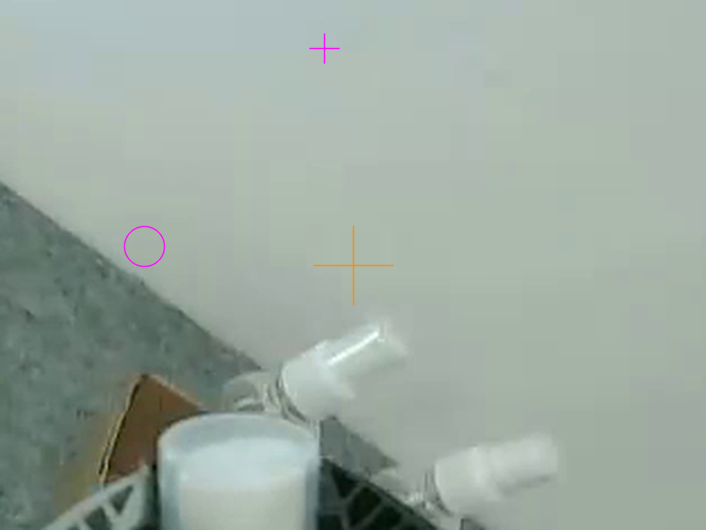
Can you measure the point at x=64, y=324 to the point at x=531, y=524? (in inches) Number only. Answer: 12.7
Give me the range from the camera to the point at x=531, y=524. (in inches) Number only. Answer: 25.3
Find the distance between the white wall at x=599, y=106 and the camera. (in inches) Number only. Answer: 20.0
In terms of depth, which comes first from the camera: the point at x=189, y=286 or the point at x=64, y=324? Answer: point at x=64, y=324
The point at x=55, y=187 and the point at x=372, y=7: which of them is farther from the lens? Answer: point at x=55, y=187
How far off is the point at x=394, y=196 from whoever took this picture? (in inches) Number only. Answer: 21.6
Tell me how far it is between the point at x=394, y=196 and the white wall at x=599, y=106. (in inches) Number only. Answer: 4.4
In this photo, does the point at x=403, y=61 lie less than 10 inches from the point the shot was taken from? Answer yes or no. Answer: No.
